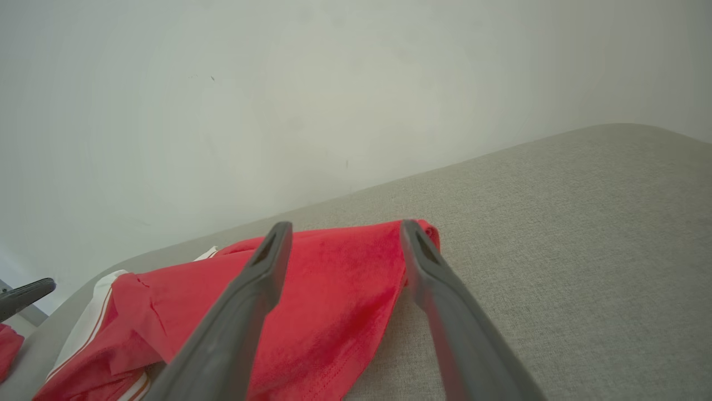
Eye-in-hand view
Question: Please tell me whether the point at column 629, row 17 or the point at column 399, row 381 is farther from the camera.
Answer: point at column 629, row 17

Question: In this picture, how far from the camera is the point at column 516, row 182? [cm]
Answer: 30.5

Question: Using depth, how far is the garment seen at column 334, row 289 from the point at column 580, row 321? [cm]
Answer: 15.7

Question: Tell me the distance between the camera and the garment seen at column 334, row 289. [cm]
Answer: 18.0

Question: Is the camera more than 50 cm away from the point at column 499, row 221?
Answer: No

